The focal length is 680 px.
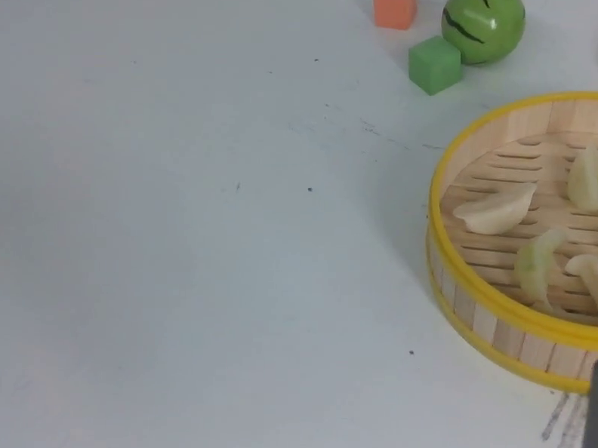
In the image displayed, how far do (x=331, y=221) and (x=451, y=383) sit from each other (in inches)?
7.07

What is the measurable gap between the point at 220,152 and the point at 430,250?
253mm

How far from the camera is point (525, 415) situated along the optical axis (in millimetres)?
428

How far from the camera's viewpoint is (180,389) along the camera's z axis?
1.587ft

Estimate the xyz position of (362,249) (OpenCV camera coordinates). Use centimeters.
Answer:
(5.1, 2.0, 54.5)

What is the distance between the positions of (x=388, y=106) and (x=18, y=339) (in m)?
0.381

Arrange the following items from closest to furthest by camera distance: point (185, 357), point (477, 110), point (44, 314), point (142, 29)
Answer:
point (185, 357)
point (44, 314)
point (477, 110)
point (142, 29)

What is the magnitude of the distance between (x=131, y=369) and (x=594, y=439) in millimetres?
442

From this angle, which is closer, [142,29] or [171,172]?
[171,172]

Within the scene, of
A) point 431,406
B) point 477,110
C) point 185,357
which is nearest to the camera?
point 431,406

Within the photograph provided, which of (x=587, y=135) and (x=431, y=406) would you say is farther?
(x=587, y=135)

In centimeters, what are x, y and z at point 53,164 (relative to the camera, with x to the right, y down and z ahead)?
(-23.1, -5.6, 67.9)

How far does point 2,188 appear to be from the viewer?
2.184 feet

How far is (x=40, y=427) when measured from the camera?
0.482m

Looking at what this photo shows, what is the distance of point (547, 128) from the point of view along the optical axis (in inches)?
21.19

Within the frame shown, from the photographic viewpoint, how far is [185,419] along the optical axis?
0.467 meters

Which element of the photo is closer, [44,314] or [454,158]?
[454,158]

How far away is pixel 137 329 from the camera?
525 millimetres

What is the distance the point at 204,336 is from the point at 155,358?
3.7 cm

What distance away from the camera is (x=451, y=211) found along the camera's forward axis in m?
0.497

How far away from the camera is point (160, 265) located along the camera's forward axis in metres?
0.568

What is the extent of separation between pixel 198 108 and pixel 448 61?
25.3 cm

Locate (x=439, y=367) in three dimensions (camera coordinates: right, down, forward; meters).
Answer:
(0.096, 0.099, 0.461)
